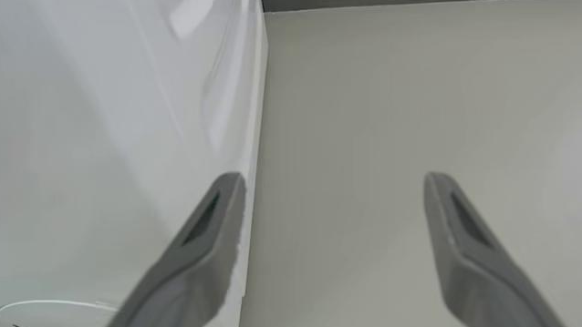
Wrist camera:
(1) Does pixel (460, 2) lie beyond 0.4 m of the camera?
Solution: Yes.
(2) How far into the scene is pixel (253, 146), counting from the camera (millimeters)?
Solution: The camera is 547 mm from pixel (253, 146).
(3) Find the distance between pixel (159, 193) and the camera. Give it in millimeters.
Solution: Roughly 243 mm.
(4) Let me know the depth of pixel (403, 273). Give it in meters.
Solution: Its depth is about 0.468 m.
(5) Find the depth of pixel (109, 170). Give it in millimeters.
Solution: Looks like 218 mm.
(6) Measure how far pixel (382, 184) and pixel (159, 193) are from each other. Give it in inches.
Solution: About 13.9 in, straight-line.
